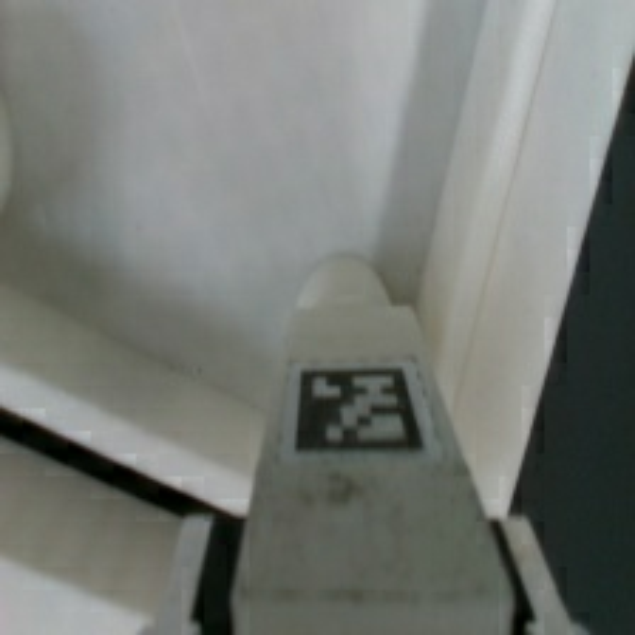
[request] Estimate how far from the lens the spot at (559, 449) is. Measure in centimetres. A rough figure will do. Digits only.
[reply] 15
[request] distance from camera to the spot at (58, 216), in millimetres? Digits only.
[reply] 130
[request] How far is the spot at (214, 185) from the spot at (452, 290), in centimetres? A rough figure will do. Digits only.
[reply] 7
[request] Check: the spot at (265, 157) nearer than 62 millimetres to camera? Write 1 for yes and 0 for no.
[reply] 0
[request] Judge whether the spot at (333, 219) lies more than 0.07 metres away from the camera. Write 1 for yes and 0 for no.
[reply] 1
